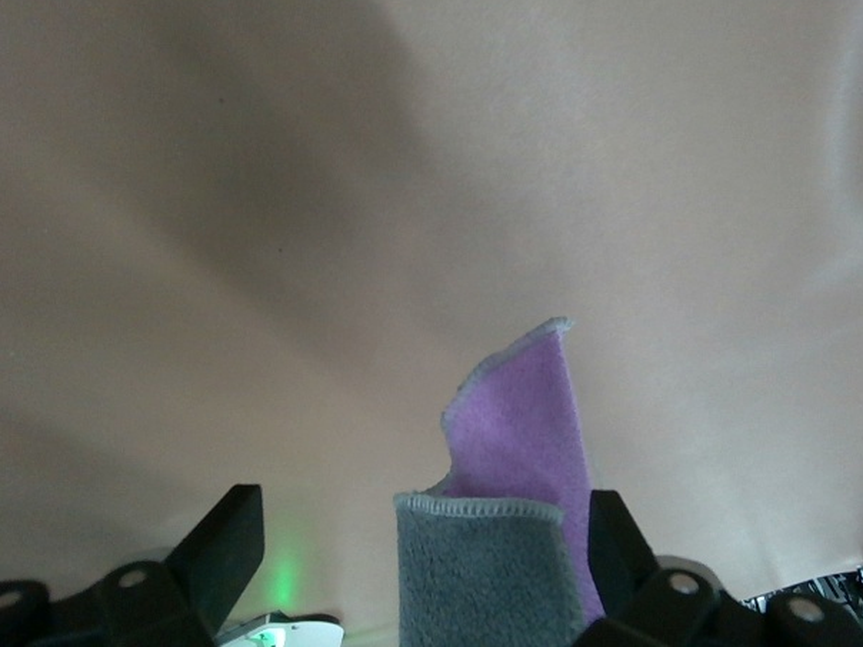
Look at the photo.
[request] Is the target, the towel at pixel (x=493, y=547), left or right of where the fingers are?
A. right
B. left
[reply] A
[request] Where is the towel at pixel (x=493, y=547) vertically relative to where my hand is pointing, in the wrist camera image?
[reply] Down by 0.013 m
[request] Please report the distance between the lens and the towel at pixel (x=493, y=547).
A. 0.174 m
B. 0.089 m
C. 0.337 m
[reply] A
